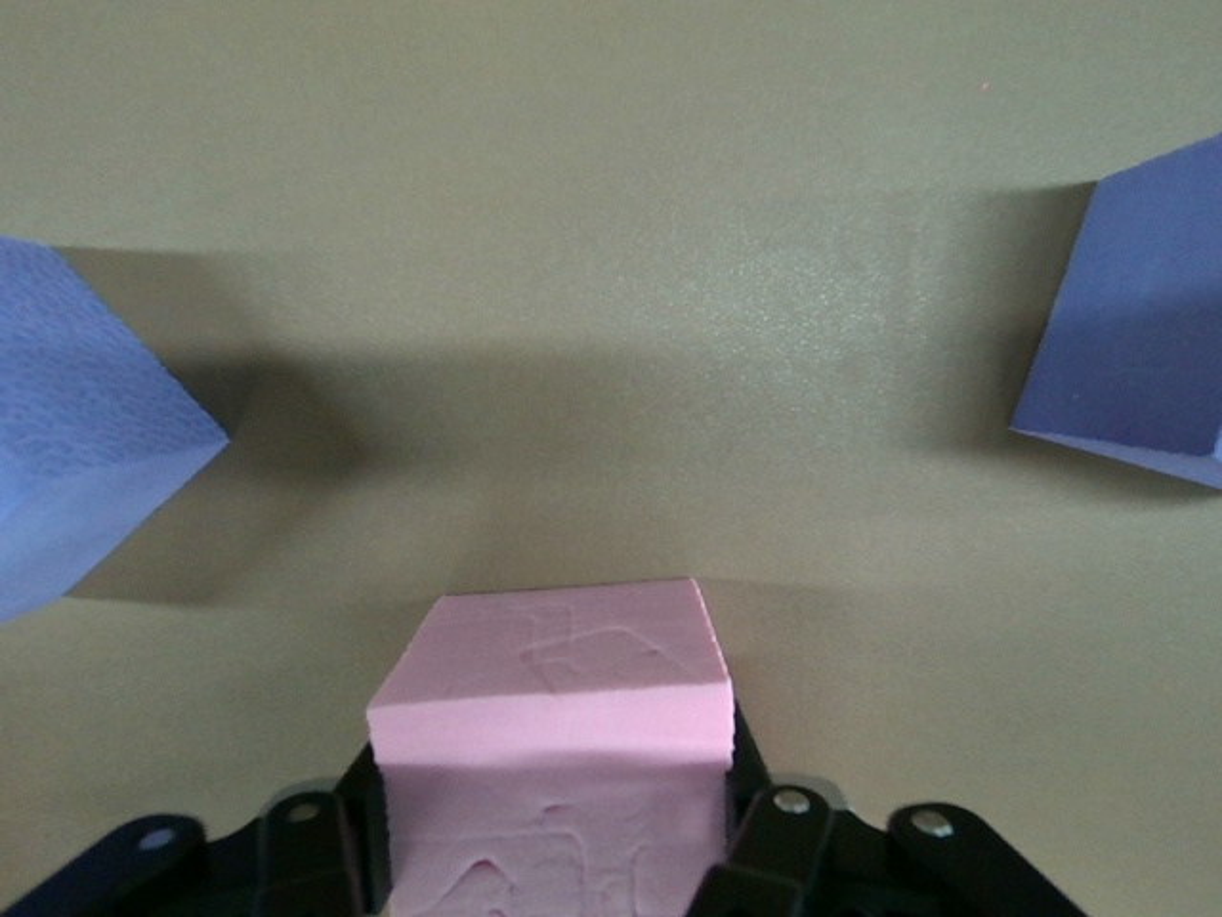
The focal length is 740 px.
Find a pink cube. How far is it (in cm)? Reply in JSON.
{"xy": [554, 726], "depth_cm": 12.2}
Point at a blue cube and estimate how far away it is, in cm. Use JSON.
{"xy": [1127, 371], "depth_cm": 13.8}
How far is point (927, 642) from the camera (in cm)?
17.9
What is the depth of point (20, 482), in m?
0.114
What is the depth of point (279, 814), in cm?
11.2
